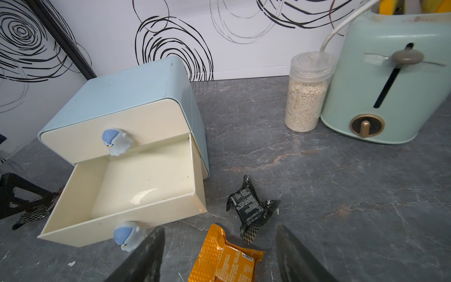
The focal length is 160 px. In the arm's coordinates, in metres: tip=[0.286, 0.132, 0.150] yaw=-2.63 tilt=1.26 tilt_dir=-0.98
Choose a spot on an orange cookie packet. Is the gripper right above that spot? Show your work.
Orange cookie packet: at (224, 262)
Spot straight below the gripper: (247, 269)
Error right in the picture ~ -0.027 m
Error up in the picture ~ 0.006 m
Picture right, in the arm's axes = (cos(yaw), sin(yaw)) = (cos(-2.63), sin(-2.63)) = (-0.872, -0.490)
Picture up, in the arm's axes = (-sin(yaw), cos(yaw)) = (0.490, -0.872)
Move = error right * picture right + error up * picture up = -0.027 * (-0.872, -0.490) + 0.006 * (0.490, -0.872) = (0.026, 0.008) m
Goal = tip + move = (0.286, 0.132) + (0.026, 0.008) = (0.312, 0.140) m
Length of the move = sqrt(0.026**2 + 0.008**2) = 0.027 m
Lined up (within 0.02 m)? 0.027 >= 0.02, so no
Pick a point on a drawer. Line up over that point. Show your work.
Drawer: at (144, 186)
Spot straight below the gripper: (247, 269)
Error right in the picture ~ -0.135 m
Error up in the picture ~ 0.088 m
Picture right, in the arm's axes = (cos(yaw), sin(yaw)) = (cos(-2.63), sin(-2.63)) = (-0.872, -0.490)
Picture up, in the arm's axes = (-sin(yaw), cos(yaw)) = (0.490, -0.872)
Move = error right * picture right + error up * picture up = -0.135 * (-0.872, -0.490) + 0.088 * (0.490, -0.872) = (0.161, -0.011) m
Goal = tip + move = (0.286, 0.132) + (0.161, -0.011) = (0.447, 0.121) m
Length of the move = sqrt(0.161**2 + (-0.011)**2) = 0.161 m
Lined up before moving (within 0.02 m)? 0.161 >= 0.02, so no
